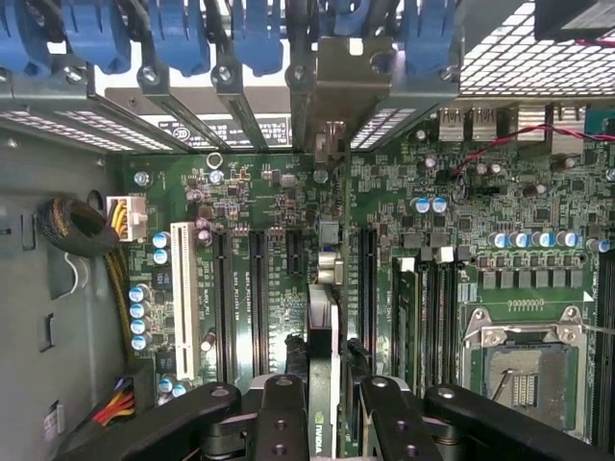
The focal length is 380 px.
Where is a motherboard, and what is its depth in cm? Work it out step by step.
Location: (462, 278)
Opposite edges: (130, 269), (599, 291)
Apparent span = sqrt((599 - 130)^2 + (291 - 269)^2) = 470 px
Actual span: about 27.5 cm
Depth = focal length * actual span / apparent span = 380 * 27.5 / 470 = 22.2 cm
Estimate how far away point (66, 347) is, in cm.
16.9
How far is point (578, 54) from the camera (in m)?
0.126
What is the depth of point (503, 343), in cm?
22.3
